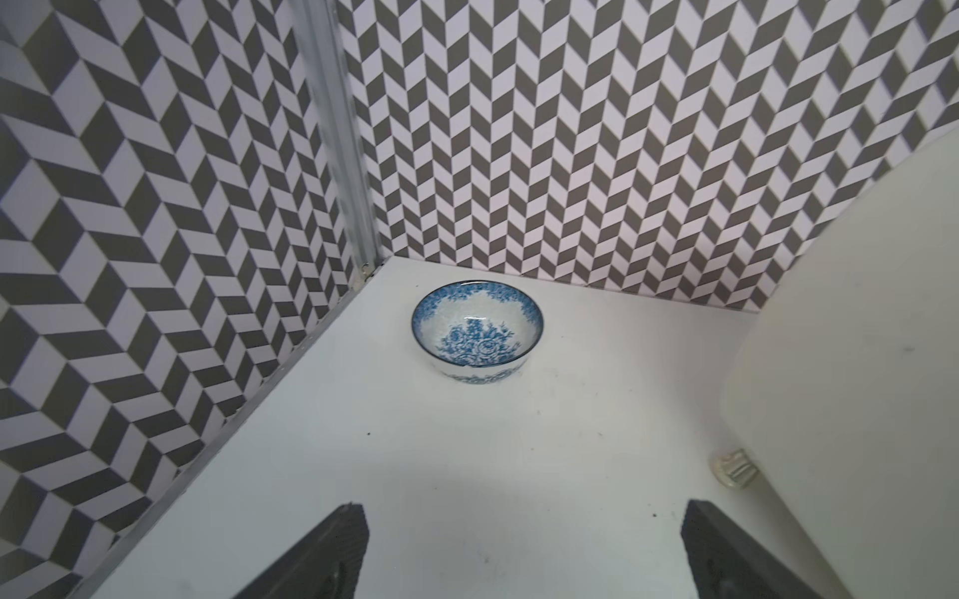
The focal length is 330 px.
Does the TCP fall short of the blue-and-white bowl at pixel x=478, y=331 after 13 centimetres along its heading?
Yes.
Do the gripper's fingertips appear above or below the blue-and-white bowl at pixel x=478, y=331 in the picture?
Below.
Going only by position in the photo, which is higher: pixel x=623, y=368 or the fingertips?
Pixel x=623, y=368.
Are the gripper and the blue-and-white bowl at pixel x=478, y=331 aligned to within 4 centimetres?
No.
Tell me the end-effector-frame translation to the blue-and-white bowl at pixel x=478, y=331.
Left 2.3 centimetres, down 9.3 centimetres, forward 25.7 centimetres.
